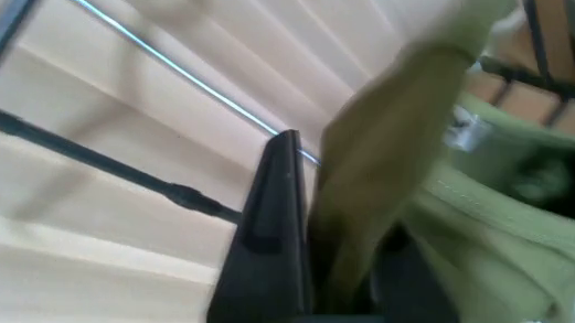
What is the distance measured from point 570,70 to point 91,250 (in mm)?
1356

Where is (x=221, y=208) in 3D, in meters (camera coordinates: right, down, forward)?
(-0.111, 0.079, 0.613)

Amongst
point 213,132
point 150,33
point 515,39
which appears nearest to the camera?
point 150,33

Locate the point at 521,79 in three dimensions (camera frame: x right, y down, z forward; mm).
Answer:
(723, -253, 1120)

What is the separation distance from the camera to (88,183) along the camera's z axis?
73.4 cm

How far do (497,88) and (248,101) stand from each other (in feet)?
2.796

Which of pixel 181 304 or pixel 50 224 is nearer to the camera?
pixel 50 224

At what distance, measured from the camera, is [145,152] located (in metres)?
0.749

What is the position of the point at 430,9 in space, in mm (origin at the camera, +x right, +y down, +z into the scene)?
(402, -428, 1013)

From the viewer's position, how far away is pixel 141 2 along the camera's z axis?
600 millimetres

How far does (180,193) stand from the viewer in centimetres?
54.7

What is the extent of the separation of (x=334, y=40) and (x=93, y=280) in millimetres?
826

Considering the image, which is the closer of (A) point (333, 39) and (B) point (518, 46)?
(A) point (333, 39)

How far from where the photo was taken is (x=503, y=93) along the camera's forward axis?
1143mm

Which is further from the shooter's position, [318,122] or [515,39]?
[515,39]

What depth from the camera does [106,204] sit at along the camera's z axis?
0.763 metres

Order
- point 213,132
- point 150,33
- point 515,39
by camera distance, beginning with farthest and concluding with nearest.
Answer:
point 515,39
point 213,132
point 150,33

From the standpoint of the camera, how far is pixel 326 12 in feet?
2.751

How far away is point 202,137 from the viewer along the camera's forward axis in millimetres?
838

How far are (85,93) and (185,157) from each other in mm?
251

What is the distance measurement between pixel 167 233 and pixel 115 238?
129 mm

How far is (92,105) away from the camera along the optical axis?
26.15 inches

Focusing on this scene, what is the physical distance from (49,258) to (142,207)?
0.222m
